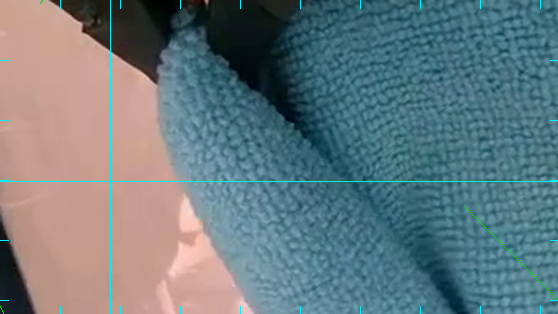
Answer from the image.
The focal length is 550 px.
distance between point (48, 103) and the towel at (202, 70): 15 cm
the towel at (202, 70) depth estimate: 9 cm
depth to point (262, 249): 10 cm
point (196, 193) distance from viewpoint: 10 cm
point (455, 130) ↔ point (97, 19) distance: 6 cm
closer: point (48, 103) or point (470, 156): point (470, 156)
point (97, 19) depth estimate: 7 cm
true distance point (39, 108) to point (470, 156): 18 cm
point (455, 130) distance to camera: 10 cm
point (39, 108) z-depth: 22 cm
